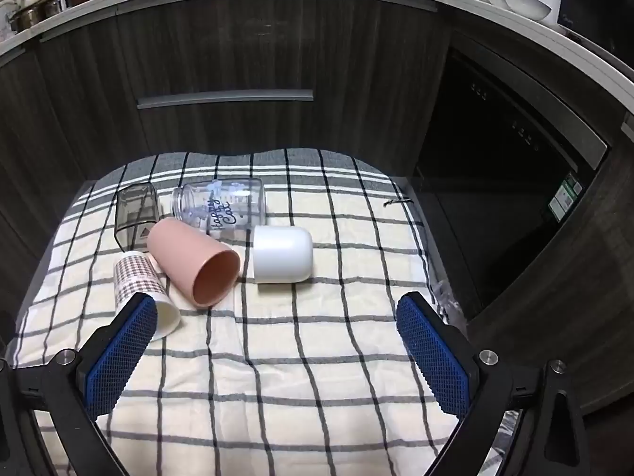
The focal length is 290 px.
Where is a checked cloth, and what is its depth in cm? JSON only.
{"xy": [286, 391], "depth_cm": 25.6}
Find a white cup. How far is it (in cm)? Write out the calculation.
Pixel: (283, 250)
Edges: (252, 254), (312, 254)
Span in the image = 312 - 252 = 60 px
Physical span ≈ 6.5 cm
Distance = focal length · physical span / span in the image = 290 · 6.5 / 60 = 31.4 cm
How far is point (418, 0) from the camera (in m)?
0.60
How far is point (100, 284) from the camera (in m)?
0.34
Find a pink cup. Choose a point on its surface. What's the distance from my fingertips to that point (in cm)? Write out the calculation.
Where the fingertips would meet: at (277, 291), depth ≈ 12.9 cm
Pink cup: at (202, 265), depth ≈ 28.3 cm
Forward = object depth - fingertip depth = 28.3 - 12.9 = 15.4 cm
Right of the fingertips ≈ -7.5 cm
Down from the fingertips ≈ 1.9 cm
Straight-line distance = √(forward² + right² + down²) = √(15.4² + (-7.5)² + 1.9²) = 17.2 cm
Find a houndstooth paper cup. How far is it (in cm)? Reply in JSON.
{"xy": [134, 269], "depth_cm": 29.6}
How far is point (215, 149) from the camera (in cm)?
101.7
